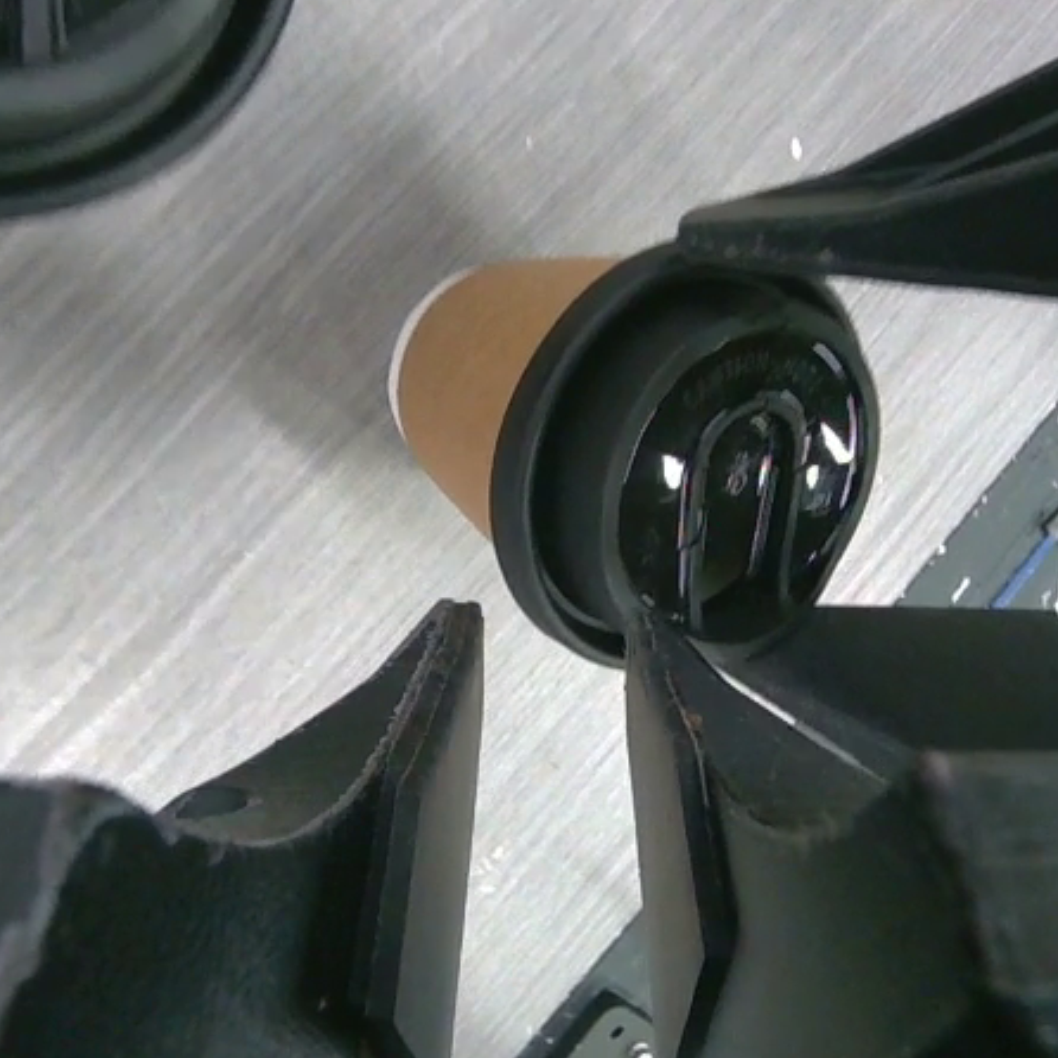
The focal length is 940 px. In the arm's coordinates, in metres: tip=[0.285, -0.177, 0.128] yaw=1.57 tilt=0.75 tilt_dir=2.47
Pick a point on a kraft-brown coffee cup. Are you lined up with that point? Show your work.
Kraft-brown coffee cup: pixel (470, 335)
Where the gripper would land, going straight down: (332, 458)
Error right in the image ~ 0.015 m
Error up in the image ~ 0.037 m
Image right, in the arm's axes = (cos(yaw), sin(yaw)) = (cos(1.57), sin(1.57)) = (0.001, 1.000)
Image up, in the arm's axes = (-sin(yaw), cos(yaw)) = (-1.000, 0.001)
Move = error right * image right + error up * image up = 0.015 * (0.001, 1.000) + 0.037 * (-1.000, 0.001) = (-0.037, 0.015) m
Goal = tip + move = (0.285, -0.177) + (-0.037, 0.015) = (0.248, -0.162) m
Distance to move = sqrt((-0.037)**2 + 0.015**2) = 0.040 m
Lined up (within 0.02 m)? 0.040 >= 0.02, so no
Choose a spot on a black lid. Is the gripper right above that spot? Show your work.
Black lid: pixel (3, 74)
Where the gripper would land, going straight down: (332, 458)
Error right in the image ~ -0.064 m
Error up in the image ~ 0.076 m
Image right, in the arm's axes = (cos(yaw), sin(yaw)) = (cos(1.57), sin(1.57)) = (0.001, 1.000)
Image up, in the arm's axes = (-sin(yaw), cos(yaw)) = (-1.000, 0.001)
Move = error right * image right + error up * image up = -0.064 * (0.001, 1.000) + 0.076 * (-1.000, 0.001) = (-0.076, -0.064) m
Goal = tip + move = (0.285, -0.177) + (-0.076, -0.064) = (0.209, -0.241) m
Distance to move = sqrt((-0.076)**2 + (-0.064)**2) = 0.099 m
Lined up (within 0.02 m)? 0.099 >= 0.02, so no
